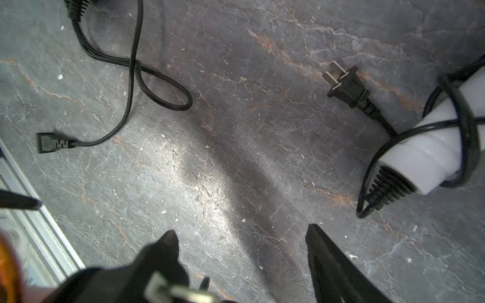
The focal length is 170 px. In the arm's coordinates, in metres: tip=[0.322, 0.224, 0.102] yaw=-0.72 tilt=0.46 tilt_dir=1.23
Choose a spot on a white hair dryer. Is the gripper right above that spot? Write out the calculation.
White hair dryer: at (430, 154)
Going straight down, the gripper lands at: (254, 192)
Offset right in the picture ≈ 0.121 m
Offset up in the picture ≈ 0.046 m
Picture right, in the arm's axes = (cos(yaw), sin(yaw)) = (cos(-0.72), sin(-0.72)) = (0.752, -0.659)
Picture up, in the arm's axes = (-sin(yaw), cos(yaw)) = (0.659, 0.752)
Move = offset right · picture right + offset up · picture up = 0.121 · (0.752, -0.659) + 0.046 · (0.659, 0.752) = (0.121, -0.045) m
Target = tip + move = (0.322, 0.224) + (0.121, -0.045) = (0.443, 0.179) m
Length of the move = √(0.121² + (-0.045)²) = 0.129 m
Lined up (within 0.02 m)? 0.129 ≥ 0.02, so no
